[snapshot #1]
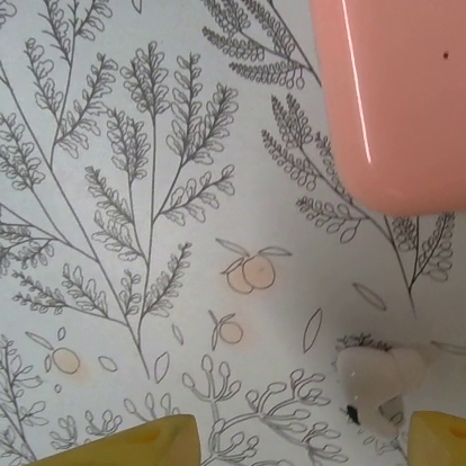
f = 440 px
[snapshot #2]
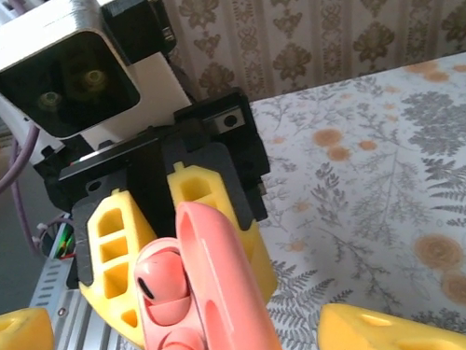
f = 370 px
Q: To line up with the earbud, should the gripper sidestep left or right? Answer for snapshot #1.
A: right
